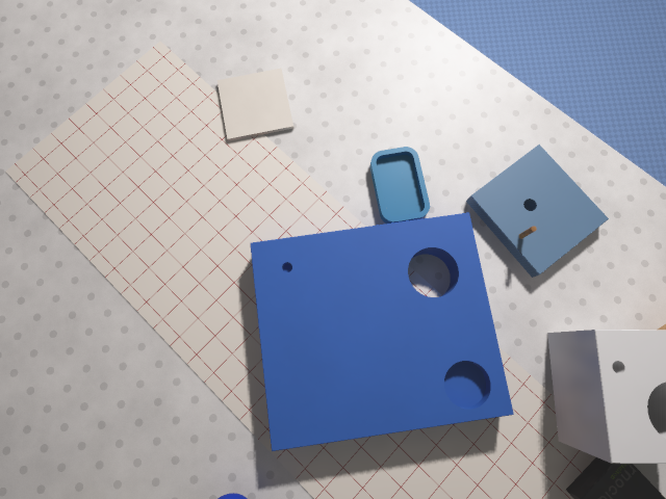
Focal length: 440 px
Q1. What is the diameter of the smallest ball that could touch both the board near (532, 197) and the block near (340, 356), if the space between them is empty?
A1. 2 cm.

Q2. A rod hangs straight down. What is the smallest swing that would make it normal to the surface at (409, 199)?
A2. 0 deg.

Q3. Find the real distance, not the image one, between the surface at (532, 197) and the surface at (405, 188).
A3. 13 cm.

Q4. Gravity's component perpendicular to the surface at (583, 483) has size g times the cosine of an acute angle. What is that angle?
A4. 90 deg.

